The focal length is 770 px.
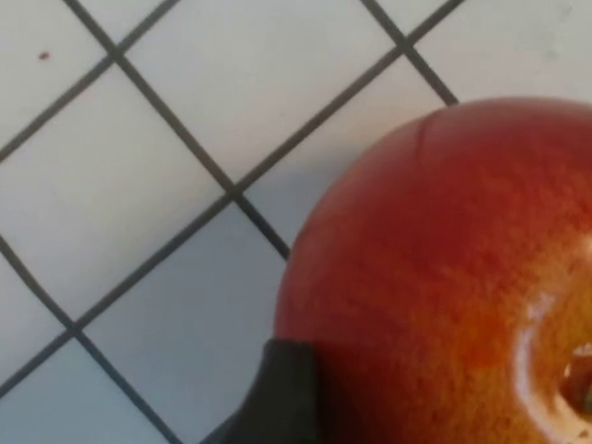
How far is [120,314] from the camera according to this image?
18.1cm

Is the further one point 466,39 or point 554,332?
point 466,39

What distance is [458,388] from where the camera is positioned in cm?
9.2

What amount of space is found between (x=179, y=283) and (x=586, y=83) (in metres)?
0.099

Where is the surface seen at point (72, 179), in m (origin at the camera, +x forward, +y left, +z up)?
(0.179, 0.052, 0.010)

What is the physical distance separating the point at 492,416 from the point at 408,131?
0.143 feet

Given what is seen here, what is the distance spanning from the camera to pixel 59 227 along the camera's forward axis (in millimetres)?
180

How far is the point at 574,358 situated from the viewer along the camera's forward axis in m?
0.092

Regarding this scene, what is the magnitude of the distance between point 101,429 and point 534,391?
0.404ft

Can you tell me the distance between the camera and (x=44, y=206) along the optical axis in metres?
0.180

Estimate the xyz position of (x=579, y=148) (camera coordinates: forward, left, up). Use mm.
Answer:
(100, -35, 9)

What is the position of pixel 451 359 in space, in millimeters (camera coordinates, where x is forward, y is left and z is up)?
(92, -18, -16)

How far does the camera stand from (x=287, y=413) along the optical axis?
0.089m

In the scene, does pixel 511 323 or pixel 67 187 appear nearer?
pixel 511 323

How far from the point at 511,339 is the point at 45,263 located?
0.123 metres

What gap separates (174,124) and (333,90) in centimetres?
3.7

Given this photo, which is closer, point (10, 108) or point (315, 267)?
point (315, 267)

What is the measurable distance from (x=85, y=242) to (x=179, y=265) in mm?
23

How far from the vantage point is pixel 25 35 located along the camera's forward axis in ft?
0.576

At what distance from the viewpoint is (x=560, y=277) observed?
93 mm

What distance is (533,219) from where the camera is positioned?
0.312 ft
